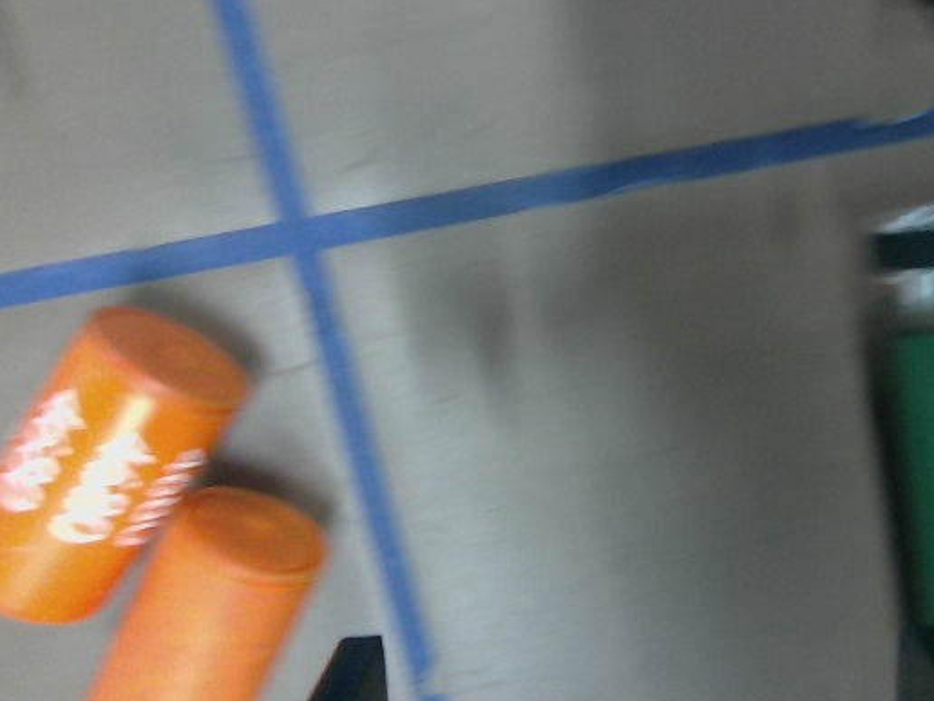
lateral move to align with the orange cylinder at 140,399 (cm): left: 12.5
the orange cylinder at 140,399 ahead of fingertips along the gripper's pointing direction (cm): 6.3
